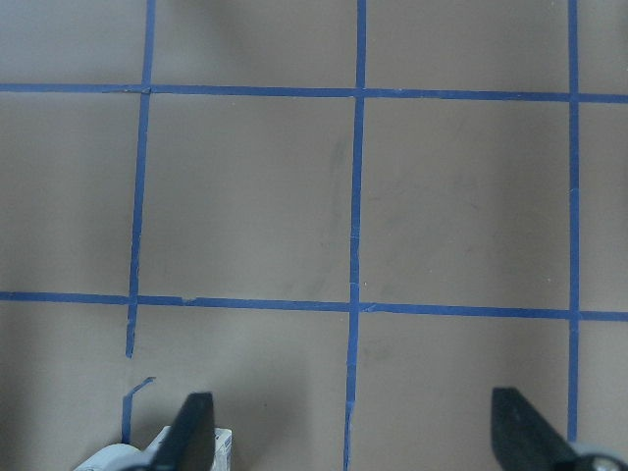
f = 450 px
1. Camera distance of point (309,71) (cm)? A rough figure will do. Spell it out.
Fifty-one centimetres
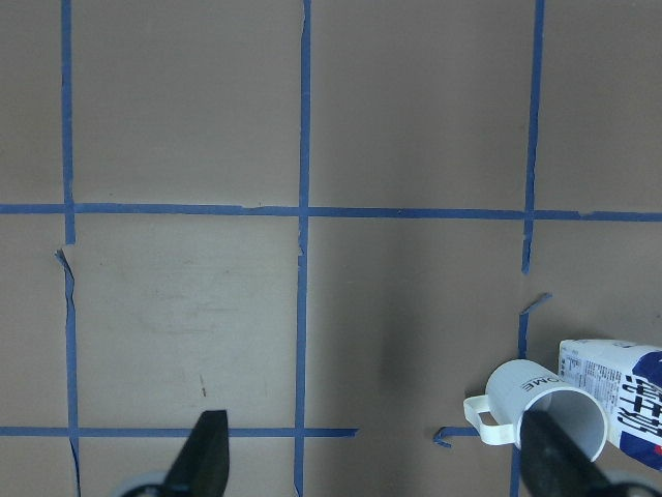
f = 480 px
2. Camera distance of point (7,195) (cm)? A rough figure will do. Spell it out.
Forty-nine centimetres
